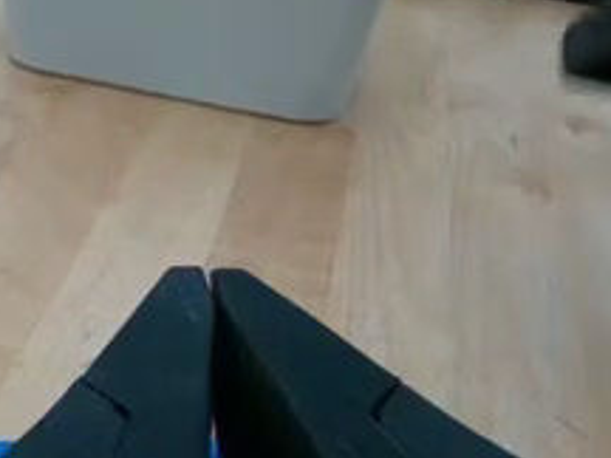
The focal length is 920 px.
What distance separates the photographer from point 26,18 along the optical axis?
43.6 cm

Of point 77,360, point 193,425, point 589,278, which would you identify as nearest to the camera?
point 193,425

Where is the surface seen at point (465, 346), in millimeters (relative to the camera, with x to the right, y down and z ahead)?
(56, 42, 359)

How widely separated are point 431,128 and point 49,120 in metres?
0.198

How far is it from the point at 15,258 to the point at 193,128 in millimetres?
134

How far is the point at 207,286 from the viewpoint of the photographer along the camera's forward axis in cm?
10.0

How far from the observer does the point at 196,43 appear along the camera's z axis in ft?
1.442

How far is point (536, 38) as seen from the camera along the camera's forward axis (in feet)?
2.078

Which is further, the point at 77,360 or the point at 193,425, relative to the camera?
the point at 77,360

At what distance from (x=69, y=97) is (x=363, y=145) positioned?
14.8 cm

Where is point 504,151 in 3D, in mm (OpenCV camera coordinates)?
(98, -40, 490)

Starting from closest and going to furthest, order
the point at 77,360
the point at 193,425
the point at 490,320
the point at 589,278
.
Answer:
the point at 193,425 < the point at 77,360 < the point at 490,320 < the point at 589,278

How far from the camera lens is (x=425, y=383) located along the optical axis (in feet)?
1.103

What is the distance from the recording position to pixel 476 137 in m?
0.499

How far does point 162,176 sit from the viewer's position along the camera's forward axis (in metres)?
0.405

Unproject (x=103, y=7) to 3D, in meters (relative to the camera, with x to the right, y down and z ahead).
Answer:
(-0.098, -0.108, 0.429)

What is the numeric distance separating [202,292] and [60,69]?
1.264 feet

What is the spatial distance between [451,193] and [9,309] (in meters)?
0.217

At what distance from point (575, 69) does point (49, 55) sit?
0.256 metres

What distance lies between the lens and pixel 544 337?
37.3cm

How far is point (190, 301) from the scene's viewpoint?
0.095 meters

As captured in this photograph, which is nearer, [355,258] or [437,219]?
[355,258]

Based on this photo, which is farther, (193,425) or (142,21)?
(142,21)
